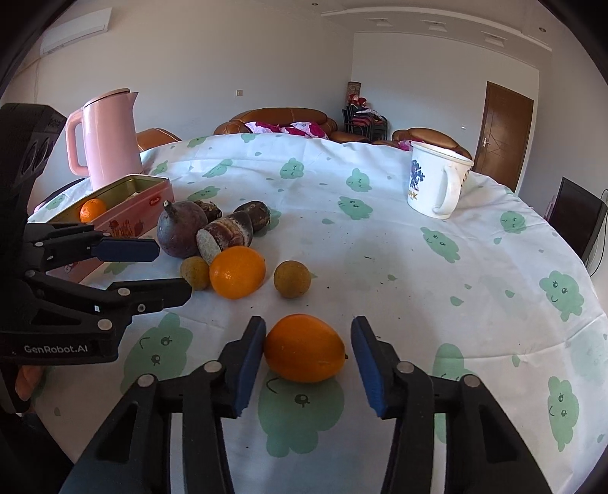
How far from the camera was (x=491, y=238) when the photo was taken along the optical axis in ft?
0.790

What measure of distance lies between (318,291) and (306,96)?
12.934ft

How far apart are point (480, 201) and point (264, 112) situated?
2.961 metres

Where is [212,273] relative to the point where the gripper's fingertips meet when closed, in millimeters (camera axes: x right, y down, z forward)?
(-66, -29, 22)

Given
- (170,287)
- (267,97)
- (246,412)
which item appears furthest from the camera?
(267,97)

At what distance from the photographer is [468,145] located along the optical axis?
284.3 centimetres

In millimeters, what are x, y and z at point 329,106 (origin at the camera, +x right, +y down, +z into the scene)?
(399, -2776, 3510)

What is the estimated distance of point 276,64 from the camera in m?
2.394

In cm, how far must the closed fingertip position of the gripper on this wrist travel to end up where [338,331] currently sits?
2.5

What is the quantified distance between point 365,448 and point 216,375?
8.0 cm

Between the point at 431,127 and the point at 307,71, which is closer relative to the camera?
the point at 307,71

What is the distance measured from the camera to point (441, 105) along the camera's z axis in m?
2.785

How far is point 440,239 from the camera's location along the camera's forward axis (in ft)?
0.804

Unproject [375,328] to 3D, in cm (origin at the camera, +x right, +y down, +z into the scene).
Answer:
(4.5, 4.4, 14.6)

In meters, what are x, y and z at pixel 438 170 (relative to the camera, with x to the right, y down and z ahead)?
(0.172, -0.119, 0.253)

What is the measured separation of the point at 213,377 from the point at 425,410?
69mm

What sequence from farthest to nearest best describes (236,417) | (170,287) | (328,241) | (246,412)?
1. (328,241)
2. (170,287)
3. (246,412)
4. (236,417)

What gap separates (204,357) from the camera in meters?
0.122

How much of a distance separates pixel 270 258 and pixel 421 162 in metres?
0.240

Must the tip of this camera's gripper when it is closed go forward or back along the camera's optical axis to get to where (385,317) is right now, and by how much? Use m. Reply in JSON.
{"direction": "forward", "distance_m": 0.025}

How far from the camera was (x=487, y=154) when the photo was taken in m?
2.689

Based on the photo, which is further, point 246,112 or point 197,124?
point 246,112

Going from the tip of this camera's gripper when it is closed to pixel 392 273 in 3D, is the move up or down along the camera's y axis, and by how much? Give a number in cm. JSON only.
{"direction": "up", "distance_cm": 2.6}

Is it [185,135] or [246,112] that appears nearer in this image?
[185,135]

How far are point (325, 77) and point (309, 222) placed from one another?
4.254m

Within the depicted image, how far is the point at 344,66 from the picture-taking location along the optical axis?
3.237 m

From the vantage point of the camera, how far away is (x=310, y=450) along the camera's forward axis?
0.275 feet
